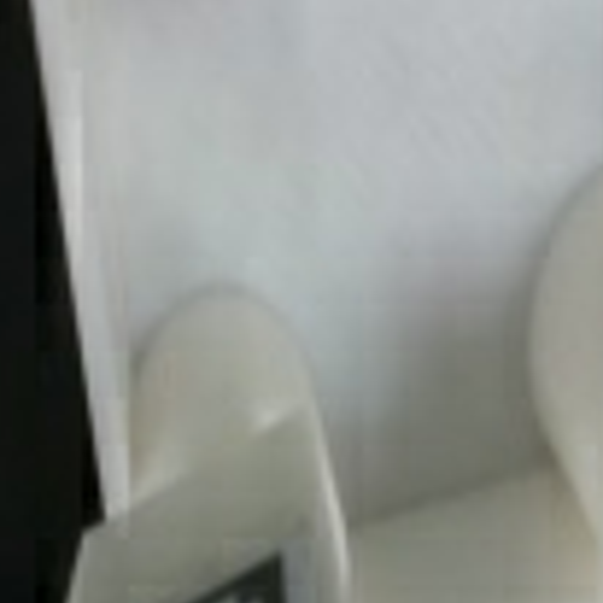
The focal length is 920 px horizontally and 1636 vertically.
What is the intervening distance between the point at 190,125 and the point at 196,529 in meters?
0.050

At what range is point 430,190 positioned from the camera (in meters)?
0.156

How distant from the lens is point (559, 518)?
0.528ft

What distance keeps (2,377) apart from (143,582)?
0.059 metres

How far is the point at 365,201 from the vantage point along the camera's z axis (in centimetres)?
15.5

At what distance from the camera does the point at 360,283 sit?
0.158 metres

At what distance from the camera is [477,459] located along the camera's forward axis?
168 mm

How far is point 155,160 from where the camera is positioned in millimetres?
148

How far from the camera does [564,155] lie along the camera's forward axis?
6.24 inches

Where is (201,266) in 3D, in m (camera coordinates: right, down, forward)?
(-0.016, -0.003, 0.153)

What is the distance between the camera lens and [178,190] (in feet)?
0.491

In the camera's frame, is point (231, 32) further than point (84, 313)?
Yes

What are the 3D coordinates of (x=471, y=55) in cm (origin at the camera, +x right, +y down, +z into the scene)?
(2.7, -2.2, 15.3)

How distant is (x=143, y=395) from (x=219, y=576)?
0.049 metres

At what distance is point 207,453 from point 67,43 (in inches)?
1.51

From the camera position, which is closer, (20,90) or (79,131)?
(79,131)

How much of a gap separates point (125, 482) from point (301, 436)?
1.16 inches

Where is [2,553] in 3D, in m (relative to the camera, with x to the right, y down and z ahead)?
(-0.052, 0.025, 0.157)

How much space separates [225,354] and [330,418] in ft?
0.081

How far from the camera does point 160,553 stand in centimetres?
10.4

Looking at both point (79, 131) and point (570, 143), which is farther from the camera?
point (570, 143)
